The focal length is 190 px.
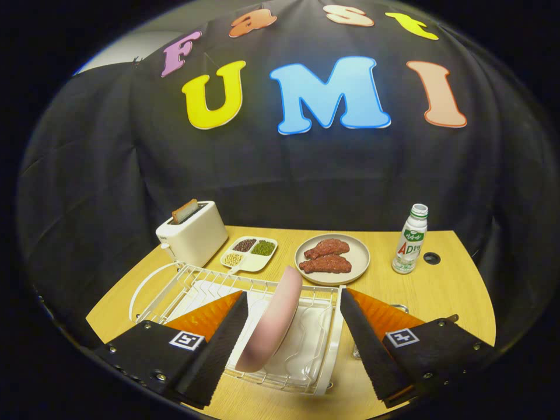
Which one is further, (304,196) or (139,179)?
(139,179)

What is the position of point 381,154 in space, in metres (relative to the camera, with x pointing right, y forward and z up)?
(0.313, 0.513, 0.204)

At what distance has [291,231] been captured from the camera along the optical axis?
69.6 cm

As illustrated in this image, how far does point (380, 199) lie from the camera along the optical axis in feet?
1.891

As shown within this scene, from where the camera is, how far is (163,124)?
70.2cm

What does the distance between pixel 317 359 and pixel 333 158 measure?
1.994ft

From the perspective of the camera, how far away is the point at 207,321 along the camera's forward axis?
0.092 m

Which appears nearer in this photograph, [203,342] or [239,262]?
[203,342]

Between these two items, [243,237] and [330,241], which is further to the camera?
[243,237]

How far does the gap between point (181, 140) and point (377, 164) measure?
0.789m

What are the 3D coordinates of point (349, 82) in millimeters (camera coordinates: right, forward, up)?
(204, 439, 464)

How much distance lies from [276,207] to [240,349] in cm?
56.2

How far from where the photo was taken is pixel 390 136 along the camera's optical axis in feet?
1.560

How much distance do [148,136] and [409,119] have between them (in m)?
1.132

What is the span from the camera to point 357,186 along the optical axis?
588 millimetres

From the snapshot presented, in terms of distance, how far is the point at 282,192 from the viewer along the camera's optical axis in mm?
690

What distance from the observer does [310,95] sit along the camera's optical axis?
50.6cm

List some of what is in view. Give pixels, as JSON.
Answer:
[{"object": "white wire dish rack", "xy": [319, 355]}, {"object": "pink plate", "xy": [271, 319]}]
